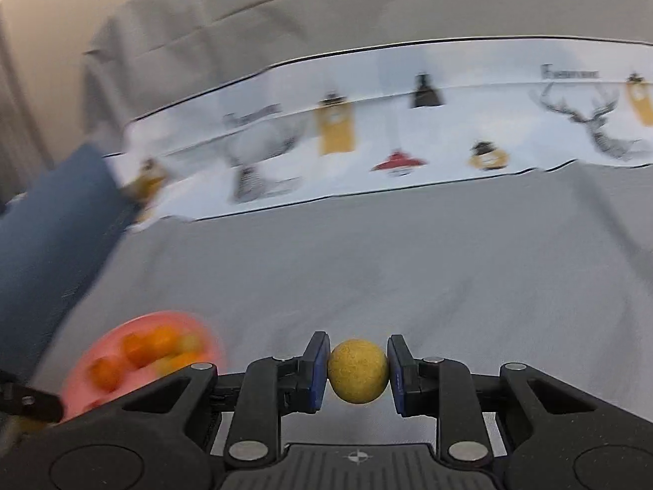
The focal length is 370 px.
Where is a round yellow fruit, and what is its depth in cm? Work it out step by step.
Position in the image: (357, 370)
Edges: (358, 339), (358, 404)
Apparent size = 404 - 339 = 65 px
Physical size ≈ 2.2 cm
Depth = focal length · physical size / apparent size = 370 · 2.2 / 65 = 12.5 cm
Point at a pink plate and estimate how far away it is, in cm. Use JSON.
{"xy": [109, 345], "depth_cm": 34.6}
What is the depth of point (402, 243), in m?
0.43
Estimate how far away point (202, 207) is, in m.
0.58
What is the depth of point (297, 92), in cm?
58.9
